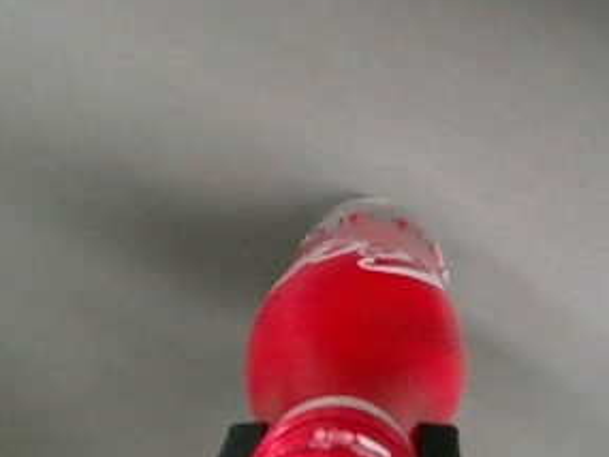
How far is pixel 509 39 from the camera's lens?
0.309 meters

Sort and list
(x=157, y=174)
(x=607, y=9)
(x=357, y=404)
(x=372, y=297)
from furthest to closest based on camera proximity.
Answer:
(x=157, y=174)
(x=607, y=9)
(x=372, y=297)
(x=357, y=404)

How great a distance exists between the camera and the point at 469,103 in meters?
0.315

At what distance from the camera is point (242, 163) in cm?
33.0

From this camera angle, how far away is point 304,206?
1.082ft

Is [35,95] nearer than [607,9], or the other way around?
[607,9]

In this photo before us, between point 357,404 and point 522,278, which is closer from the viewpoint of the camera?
point 357,404

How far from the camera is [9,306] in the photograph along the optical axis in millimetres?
352

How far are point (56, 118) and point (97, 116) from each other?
1.7cm

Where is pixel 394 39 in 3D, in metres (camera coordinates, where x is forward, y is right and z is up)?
(0.315, 0.035, 0.074)

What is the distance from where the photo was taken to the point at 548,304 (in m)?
0.323

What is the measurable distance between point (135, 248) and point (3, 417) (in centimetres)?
9.3

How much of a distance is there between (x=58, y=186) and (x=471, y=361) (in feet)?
0.592

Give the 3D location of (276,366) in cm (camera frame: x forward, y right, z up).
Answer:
(16.7, -0.5, -2.7)

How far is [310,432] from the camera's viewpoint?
119 millimetres

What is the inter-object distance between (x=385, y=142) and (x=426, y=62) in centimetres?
3.5

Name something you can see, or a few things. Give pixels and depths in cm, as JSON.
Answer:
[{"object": "coke bottle", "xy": [351, 336], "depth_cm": 16.3}]

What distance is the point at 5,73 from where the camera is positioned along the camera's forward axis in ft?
1.107
